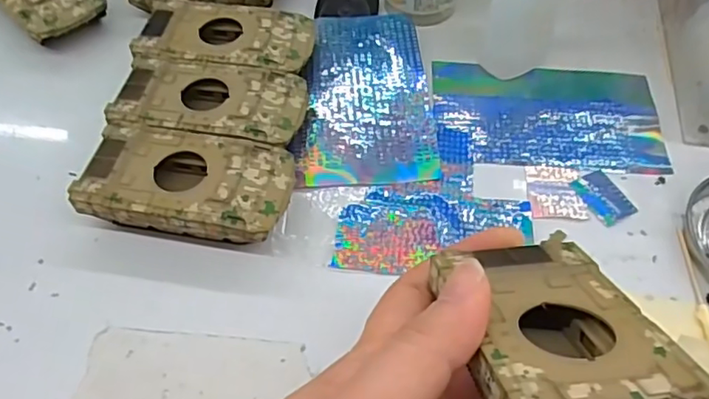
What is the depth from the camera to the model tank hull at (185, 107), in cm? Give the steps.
Edge pixels: (120, 89), (305, 113)
Actual size across the view: about 9.9 cm
Apparent size = sqrt((305 - 120)^2 + (113 - 89)^2) = 187 px
Focal length: about 590 px
Distance = focal length * actual size / apparent size = 590 * 9.9 / 187 = 31.2 cm
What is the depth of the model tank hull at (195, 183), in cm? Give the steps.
Edge pixels: (84, 169), (290, 198)
Actual size across the view: about 10.0 cm
Apparent size = sqrt((290 - 84)^2 + (198 - 169)^2) = 208 px
Distance = focal length * actual size / apparent size = 590 * 10.0 / 208 = 28.4 cm
